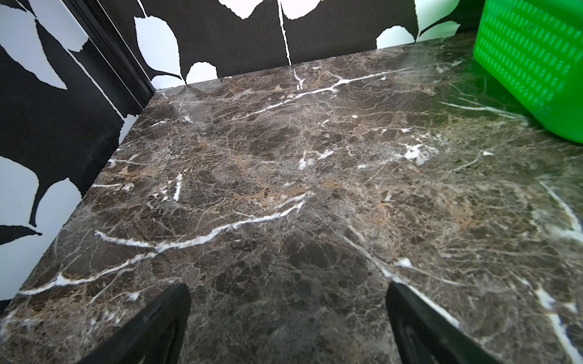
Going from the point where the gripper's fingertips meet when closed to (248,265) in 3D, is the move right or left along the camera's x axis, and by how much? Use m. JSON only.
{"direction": "left", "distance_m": 0.033}

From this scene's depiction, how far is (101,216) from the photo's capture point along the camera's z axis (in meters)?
0.233

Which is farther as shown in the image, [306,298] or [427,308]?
[306,298]

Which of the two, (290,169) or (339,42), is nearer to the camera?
(290,169)

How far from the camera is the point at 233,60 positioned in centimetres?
37.9

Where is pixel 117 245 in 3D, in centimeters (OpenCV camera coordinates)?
(-17.2, 6.5, 20.6)

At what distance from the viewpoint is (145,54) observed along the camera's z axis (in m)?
0.367

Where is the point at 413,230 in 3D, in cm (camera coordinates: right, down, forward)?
(10.3, 4.1, 16.7)

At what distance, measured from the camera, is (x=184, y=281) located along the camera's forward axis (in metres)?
0.173

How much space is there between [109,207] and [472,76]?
1.604ft

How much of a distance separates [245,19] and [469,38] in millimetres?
368

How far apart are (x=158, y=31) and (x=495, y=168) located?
1.608 feet

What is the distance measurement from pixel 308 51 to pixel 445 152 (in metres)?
0.278

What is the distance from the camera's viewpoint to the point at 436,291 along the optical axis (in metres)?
0.140

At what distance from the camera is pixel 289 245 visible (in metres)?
0.177

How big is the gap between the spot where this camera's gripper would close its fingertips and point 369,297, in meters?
0.082

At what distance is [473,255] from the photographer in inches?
5.87

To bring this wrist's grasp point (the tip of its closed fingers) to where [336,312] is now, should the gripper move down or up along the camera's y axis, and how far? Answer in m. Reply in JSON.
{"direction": "down", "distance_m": 0.038}

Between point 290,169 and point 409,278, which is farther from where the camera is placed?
point 290,169

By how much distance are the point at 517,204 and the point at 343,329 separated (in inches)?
6.68

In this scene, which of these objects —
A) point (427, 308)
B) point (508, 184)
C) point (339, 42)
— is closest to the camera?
point (427, 308)

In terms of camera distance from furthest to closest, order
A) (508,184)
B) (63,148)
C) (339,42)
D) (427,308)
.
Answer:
1. (339,42)
2. (63,148)
3. (508,184)
4. (427,308)

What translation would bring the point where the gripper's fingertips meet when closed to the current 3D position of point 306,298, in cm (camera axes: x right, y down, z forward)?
(1.4, 3.4, 5.5)

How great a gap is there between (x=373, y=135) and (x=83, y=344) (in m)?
0.318

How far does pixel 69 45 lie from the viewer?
0.296m

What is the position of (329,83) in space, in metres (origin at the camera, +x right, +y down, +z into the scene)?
(0.068, -0.138, 0.324)

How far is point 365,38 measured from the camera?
1.176ft
